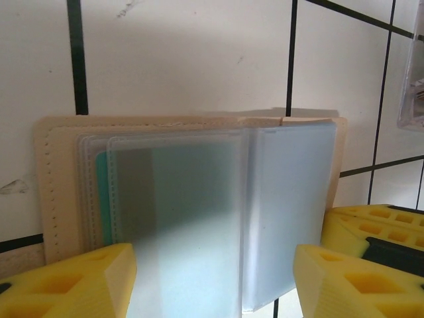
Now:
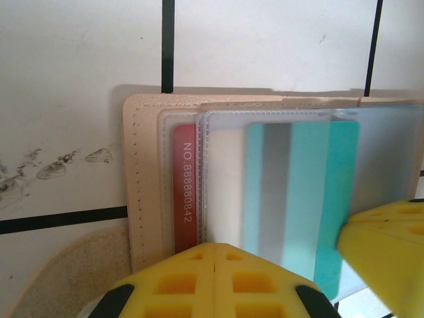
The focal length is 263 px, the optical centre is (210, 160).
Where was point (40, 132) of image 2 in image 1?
out of view
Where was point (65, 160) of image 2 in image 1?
out of view
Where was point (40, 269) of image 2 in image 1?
out of view
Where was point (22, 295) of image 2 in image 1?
out of view
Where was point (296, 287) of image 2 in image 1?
on the gripper
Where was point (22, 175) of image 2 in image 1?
out of view
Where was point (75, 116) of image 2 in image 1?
out of view
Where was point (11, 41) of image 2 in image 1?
out of view
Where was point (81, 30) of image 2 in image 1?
out of view
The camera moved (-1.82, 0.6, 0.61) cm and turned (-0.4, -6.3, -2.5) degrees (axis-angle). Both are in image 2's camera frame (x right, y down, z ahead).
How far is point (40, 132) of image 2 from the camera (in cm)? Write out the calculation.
Match in image 1: out of view, so can't triangulate
Estimated depth ~ 7.0 cm
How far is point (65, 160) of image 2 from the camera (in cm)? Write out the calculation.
Match in image 1: out of view, so can't triangulate
Estimated depth ~ 7.4 cm
